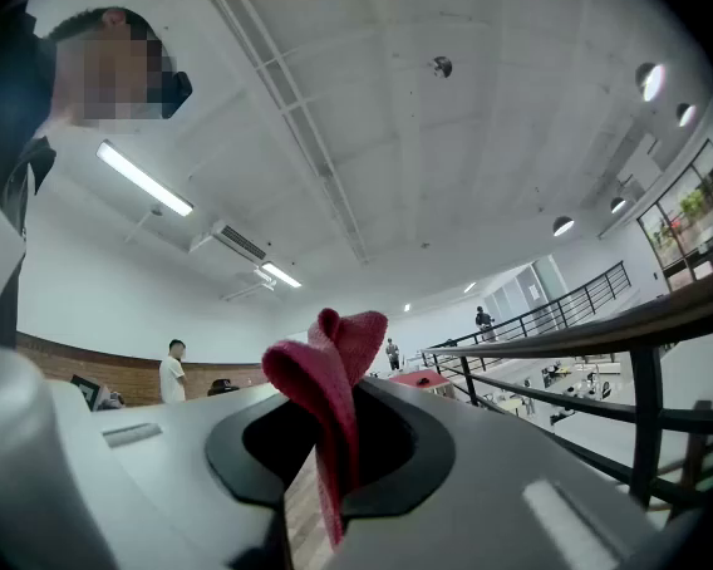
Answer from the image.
Can you estimate how far the point at [349, 172] is from the point at [324, 113]? Report lengths in m. Answer: 0.91 m
Give the 3D distance separating the point at [471, 214] and the point at [413, 249]. Report lengths in m. Answer: 1.57 m
I'd like to know the distance between the point at [296, 224] and the point at [506, 242]. Report lengths in m. Answer: 4.71 m
